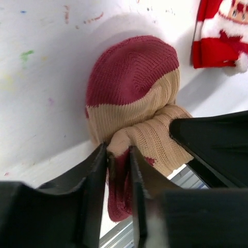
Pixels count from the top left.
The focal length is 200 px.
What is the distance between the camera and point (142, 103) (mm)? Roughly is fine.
It's roughly 148 mm from the lens.
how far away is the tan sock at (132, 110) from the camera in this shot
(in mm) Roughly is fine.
The camera is 146 mm from the tan sock at (132, 110).
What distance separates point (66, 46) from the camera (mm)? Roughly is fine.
118 mm.
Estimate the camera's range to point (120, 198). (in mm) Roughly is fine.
I'd estimate 137 mm.
